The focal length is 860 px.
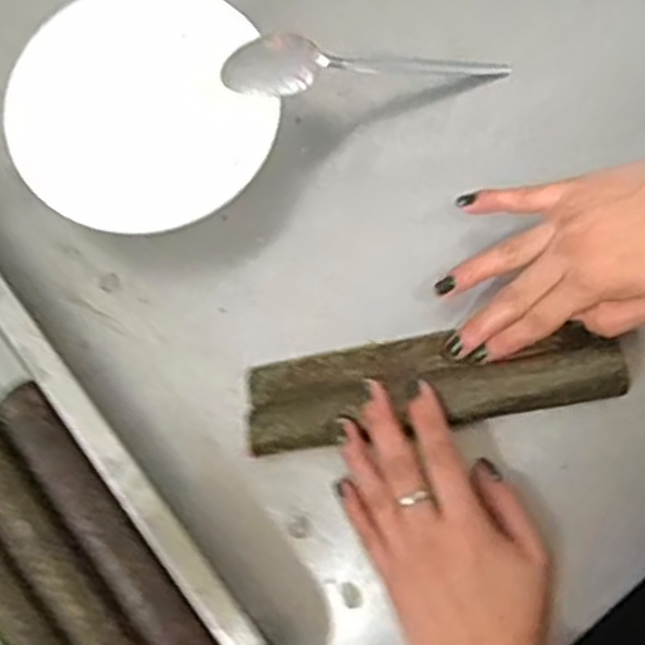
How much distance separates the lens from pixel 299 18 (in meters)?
0.540

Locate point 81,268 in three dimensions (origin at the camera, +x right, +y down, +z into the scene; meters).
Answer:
(-0.136, -0.032, 0.516)

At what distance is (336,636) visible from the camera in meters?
0.453

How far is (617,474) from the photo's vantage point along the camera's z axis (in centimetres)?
44.9

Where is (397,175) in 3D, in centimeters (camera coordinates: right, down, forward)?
(4.6, -8.7, 50.5)

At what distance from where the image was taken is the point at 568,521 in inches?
17.63

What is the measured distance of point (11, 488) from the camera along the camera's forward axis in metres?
0.472

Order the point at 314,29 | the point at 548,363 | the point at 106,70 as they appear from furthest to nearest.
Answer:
1. the point at 314,29
2. the point at 106,70
3. the point at 548,363

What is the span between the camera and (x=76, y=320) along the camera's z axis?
511mm

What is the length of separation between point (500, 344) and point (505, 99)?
15.3 centimetres

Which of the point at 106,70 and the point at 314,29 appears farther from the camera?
the point at 314,29

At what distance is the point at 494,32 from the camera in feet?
1.699

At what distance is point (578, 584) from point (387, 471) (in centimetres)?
12.0

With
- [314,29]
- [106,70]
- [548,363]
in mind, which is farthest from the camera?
[314,29]

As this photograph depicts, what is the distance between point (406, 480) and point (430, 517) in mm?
22

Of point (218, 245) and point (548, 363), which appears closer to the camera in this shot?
point (548, 363)

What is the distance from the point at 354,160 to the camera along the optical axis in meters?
0.510

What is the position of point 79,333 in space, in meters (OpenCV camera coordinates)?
(-0.135, 0.006, 0.509)

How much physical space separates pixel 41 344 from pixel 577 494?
0.951 ft

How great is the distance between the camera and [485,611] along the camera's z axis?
410 millimetres

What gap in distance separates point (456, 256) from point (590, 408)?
0.381ft

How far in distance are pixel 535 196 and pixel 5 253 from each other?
0.308m
